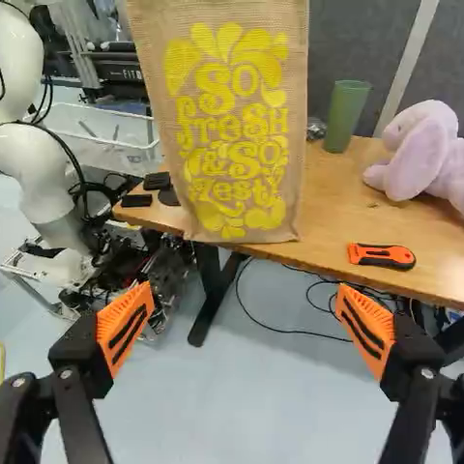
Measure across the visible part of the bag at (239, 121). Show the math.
Actual size ≈ 21.2 cm
Edges: (157, 121), (306, 121)
Size in pixels = 306 - 157 = 149 px
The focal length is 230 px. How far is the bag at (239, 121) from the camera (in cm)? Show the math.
Distance from the camera = focal length · actual size / size in pixels = 230 · 21.2 / 149 = 32.7 cm
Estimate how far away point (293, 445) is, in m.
0.755
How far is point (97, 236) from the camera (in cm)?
76.6
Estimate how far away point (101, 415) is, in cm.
82.3
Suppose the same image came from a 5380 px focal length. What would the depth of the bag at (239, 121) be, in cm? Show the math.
Distance from the camera = focal length · actual size / size in pixels = 5380 · 21.2 / 149 = 765.5 cm
